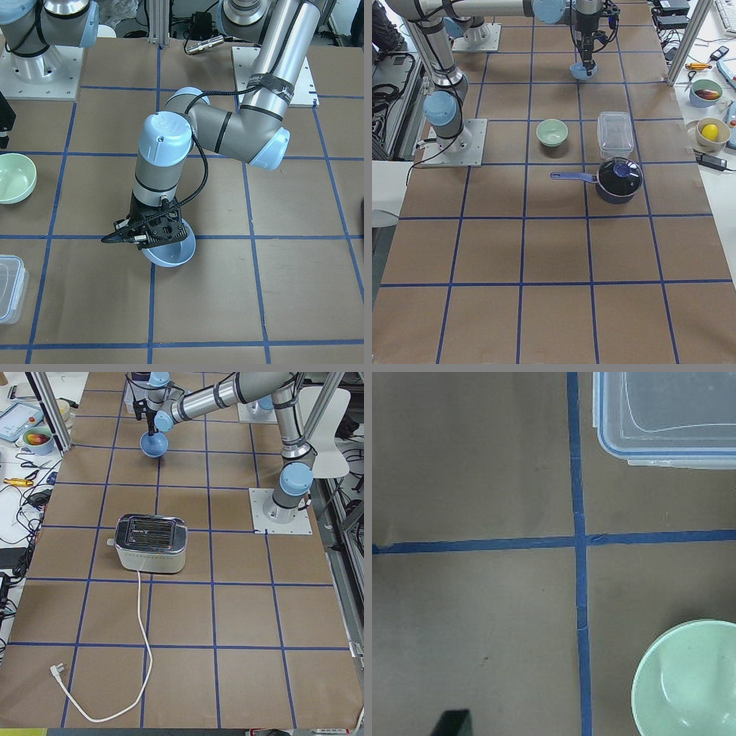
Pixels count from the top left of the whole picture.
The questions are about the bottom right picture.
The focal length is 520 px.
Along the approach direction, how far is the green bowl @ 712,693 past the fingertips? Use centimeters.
32.5 cm along the approach axis.
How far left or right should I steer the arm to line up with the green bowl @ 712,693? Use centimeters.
Close to 10.4 cm to the right.
